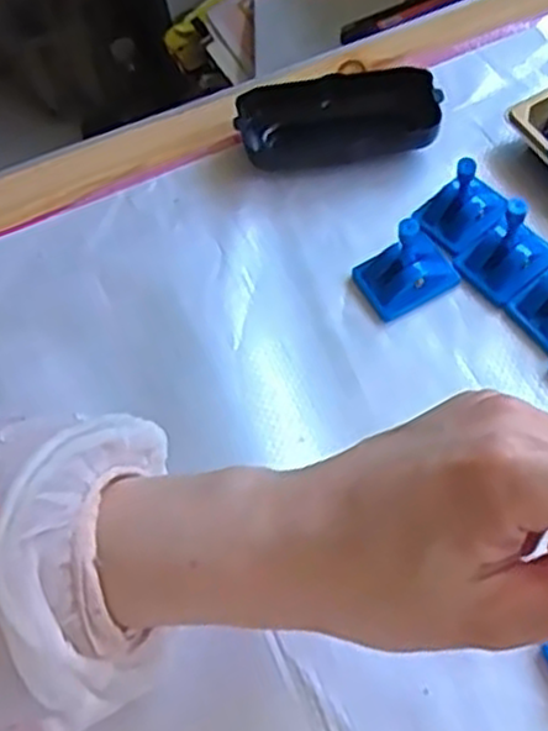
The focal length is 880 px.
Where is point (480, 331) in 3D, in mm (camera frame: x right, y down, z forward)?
(99, -17, 417)

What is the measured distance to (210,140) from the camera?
0.494 m

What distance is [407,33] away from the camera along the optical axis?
1.720ft

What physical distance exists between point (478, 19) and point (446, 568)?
15.37 inches

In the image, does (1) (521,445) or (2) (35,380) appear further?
(2) (35,380)

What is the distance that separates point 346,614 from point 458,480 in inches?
2.16

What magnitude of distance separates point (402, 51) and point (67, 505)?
1.144ft

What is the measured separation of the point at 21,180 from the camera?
0.489 metres

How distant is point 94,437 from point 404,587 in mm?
124

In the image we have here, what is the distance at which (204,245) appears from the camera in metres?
0.457

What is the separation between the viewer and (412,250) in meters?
0.420

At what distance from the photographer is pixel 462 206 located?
0.434m

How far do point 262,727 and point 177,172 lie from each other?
277 mm

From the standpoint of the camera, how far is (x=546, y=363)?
40.7cm

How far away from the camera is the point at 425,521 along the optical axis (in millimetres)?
253

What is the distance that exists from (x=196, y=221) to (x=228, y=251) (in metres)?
0.027

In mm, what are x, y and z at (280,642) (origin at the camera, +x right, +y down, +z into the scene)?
(4, 101, 356)

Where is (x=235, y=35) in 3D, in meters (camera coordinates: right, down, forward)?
(-0.058, -0.476, 1.213)

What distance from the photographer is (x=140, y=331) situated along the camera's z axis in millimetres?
433

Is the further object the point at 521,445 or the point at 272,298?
the point at 272,298
